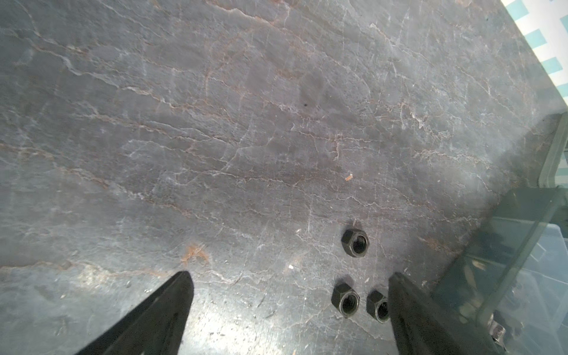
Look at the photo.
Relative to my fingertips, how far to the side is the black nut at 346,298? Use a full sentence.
Lining my fingers up with the black nut at 346,298 takes a sideways move of 2.1 inches right.
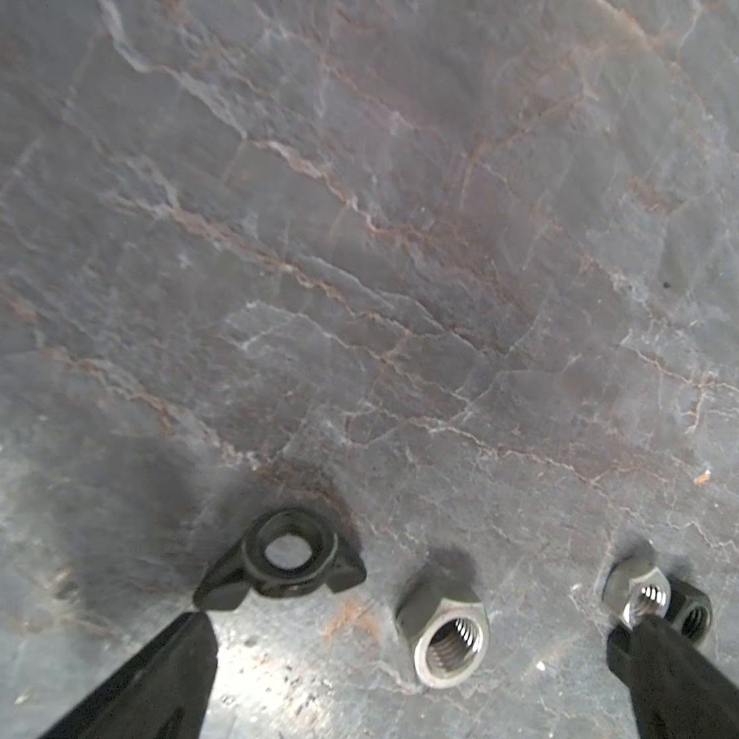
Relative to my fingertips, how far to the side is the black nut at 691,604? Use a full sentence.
Lining my fingers up with the black nut at 691,604 takes a sideways move of 4.0 inches right.
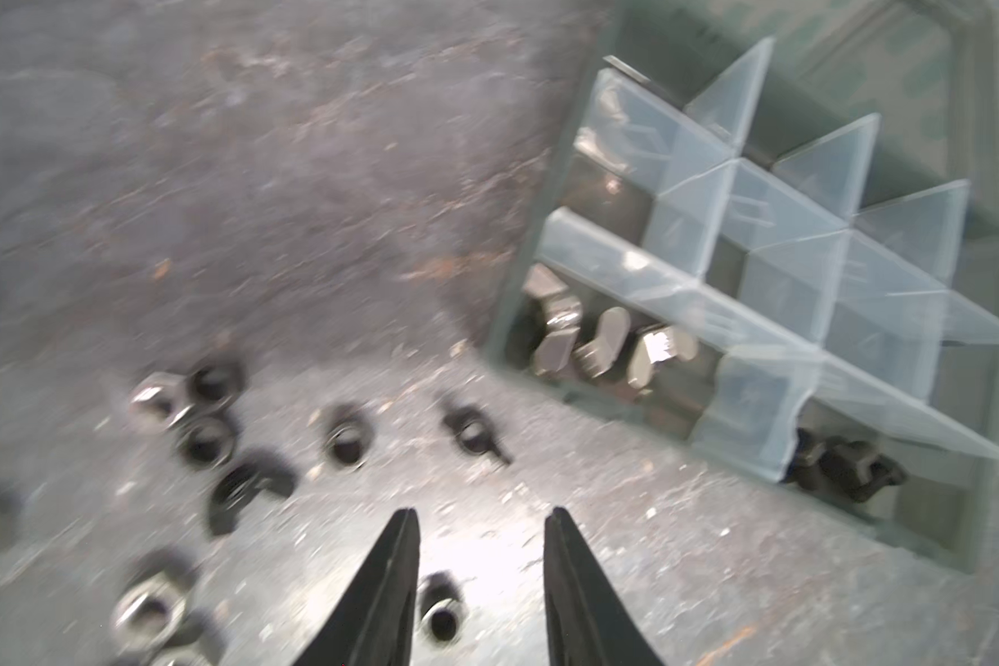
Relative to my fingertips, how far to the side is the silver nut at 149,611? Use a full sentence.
Lining my fingers up with the silver nut at 149,611 takes a sideways move of 5.5 inches left.
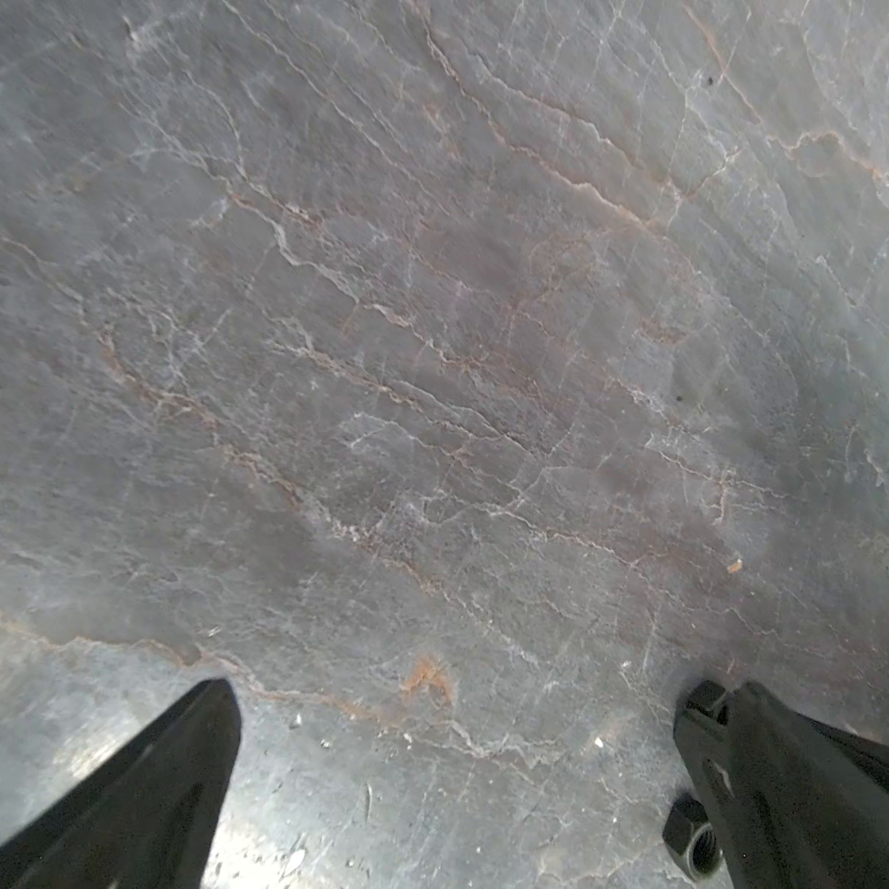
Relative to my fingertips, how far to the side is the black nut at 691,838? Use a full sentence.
Lining my fingers up with the black nut at 691,838 takes a sideways move of 3.2 inches right.
